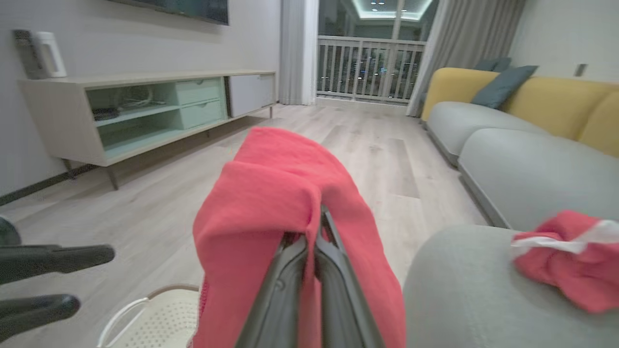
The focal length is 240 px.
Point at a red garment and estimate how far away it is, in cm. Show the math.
Pixel: (566, 254)
Edges: (565, 210), (565, 294)
Apparent size = 294 - 210 = 84 px
Physical size ~ 10.5 cm
Depth = focal length * physical size / apparent size = 240 * 10.5 / 84 = 30.0 cm
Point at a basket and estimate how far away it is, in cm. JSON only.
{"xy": [162, 323], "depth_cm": 55.5}
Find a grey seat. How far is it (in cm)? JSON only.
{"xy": [478, 306], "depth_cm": 32.5}
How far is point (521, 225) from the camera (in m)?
0.841
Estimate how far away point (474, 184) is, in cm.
131.9
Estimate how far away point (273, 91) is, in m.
2.812
